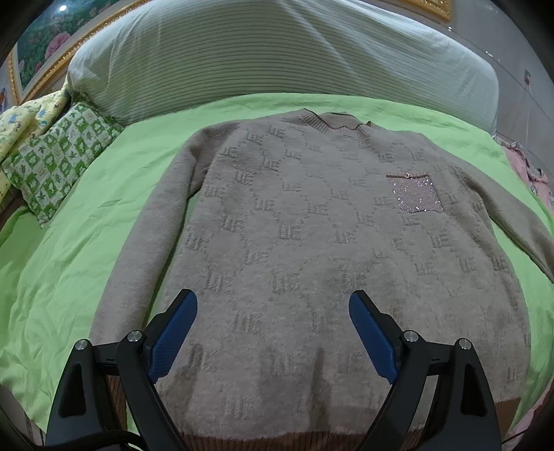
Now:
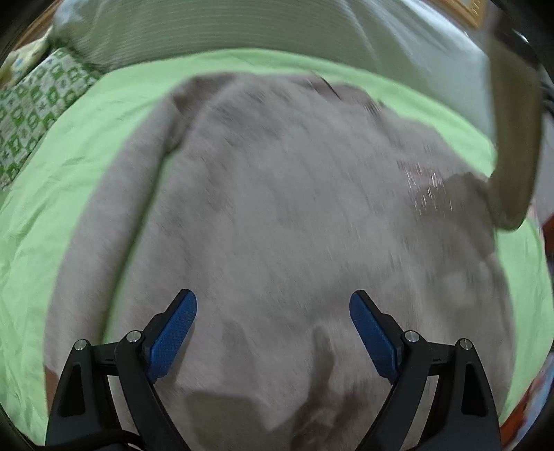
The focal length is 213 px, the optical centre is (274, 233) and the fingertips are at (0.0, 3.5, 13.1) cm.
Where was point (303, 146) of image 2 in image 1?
[298, 175]
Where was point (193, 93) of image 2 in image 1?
[205, 142]
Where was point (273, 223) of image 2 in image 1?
[275, 239]
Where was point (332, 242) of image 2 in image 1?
[327, 250]
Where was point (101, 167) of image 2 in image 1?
[137, 207]
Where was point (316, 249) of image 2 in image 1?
[313, 257]
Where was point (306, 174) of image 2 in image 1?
[301, 198]
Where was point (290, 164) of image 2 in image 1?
[288, 191]
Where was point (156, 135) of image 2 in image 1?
[180, 180]
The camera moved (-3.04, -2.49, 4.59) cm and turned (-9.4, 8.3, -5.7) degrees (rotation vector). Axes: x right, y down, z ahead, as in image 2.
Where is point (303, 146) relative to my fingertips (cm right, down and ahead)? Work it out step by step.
In image 1: (298, 175)
Lens distortion: small
Corrected for the turn = (298, 175) rotated by (9.4, -8.3, 5.7) degrees = (275, 137)
Parallax in x = 275 − 303 = -28 px
Pixels from centre = 275 − 274 = 1 px
Depth = (focal length × move right − pixels from centre × move ahead) ÷ parallax = (213 × (-3.04) − 1 × 4.59) ÷ (-28) = (-647.52 − 4.59) ÷ (-28) = -652.11 ÷ (-28) = 23.3 cm
Right of the camera ≈ 3.4 cm
Down from the camera ≈ -10.2 cm
Offset = (right, down, depth) − fingertips = (3.4, -10.2, 23.3) − (0.0, 3.5, 13.1) = (3.4, -13.7, 10.2) cm
Between the fingers? no
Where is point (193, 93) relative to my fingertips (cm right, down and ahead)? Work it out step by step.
In image 1: (205, 142)
Lens distortion: too large to triangulate
Estimated depth ≈ 22.2 cm
Right of the camera ≈ -10.7 cm
Down from the camera ≈ -18.5 cm
Offset = (right, down, depth) − fingertips = (-10.7, -18.5, 22.2) − (0.0, 3.5, 13.1) = (-10.7, -22.0, 9.1) cm
Between the fingers? no
